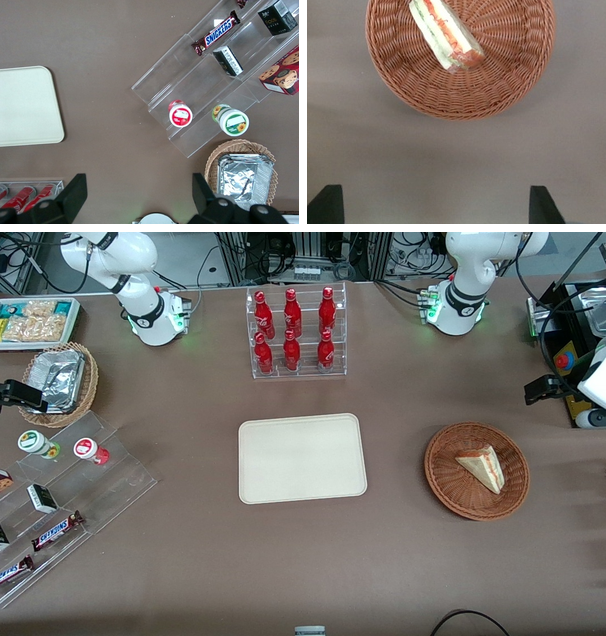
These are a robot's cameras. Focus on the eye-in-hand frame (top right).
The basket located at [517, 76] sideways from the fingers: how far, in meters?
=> right: 0.107 metres
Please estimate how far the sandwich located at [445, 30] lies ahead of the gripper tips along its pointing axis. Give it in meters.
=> 0.299 metres
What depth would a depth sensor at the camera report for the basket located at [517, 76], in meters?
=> 0.531 metres
